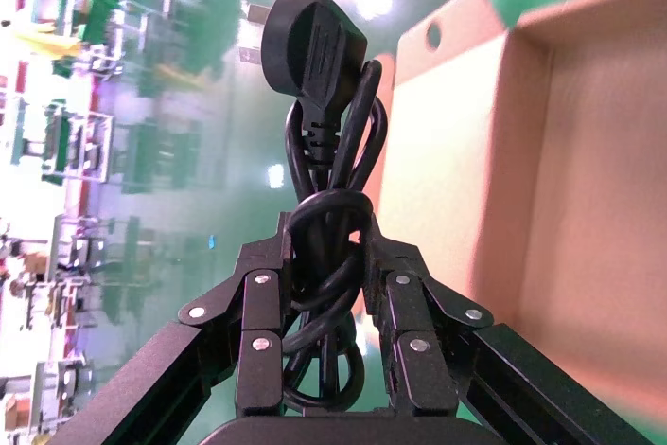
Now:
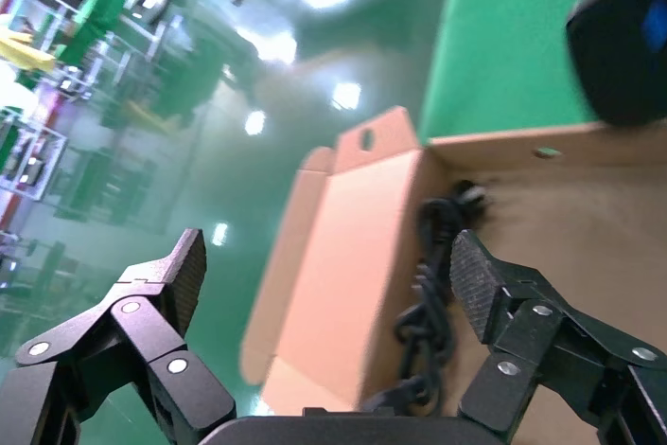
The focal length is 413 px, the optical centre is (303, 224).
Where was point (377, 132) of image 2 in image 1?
[447, 22]
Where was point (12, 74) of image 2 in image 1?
[48, 67]
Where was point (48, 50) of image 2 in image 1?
[72, 34]
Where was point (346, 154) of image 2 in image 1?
[412, 58]
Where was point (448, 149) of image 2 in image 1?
[545, 23]
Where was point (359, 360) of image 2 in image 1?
[471, 279]
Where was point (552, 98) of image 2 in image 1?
out of view
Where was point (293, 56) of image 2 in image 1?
out of view
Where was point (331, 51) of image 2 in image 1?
out of view
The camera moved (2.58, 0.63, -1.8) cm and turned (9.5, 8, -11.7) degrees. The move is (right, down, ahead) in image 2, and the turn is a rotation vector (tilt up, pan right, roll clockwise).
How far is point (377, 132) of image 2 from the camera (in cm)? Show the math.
Match in image 1: (447, 22)
Lens distortion: small
Corrected for the turn = (447, 22) rotated by (-9.5, -8, 11.7) degrees = (406, 131)
Shift in x = 406 - 377 = 29 px
Pixels from centre = 406 - 303 = 103 px
Depth = (focal length * move right - pixels from centre * move ahead) / shift = (413 * 2.58 - 103 * (-1.8)) / 29 = (1065.54 - (-185.4)) / 29 = 1250.94 / 29 = 43.1 cm
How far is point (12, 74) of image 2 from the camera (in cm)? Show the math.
Match in image 1: (48, 67)
Lens distortion: small
Corrected for the turn = (48, 67) rotated by (-9.5, -8, 11.7) degrees = (13, 75)
Shift in x = 13 - 12 = 1 px, too small to triangulate
Estimated depth ~ 517.3 cm
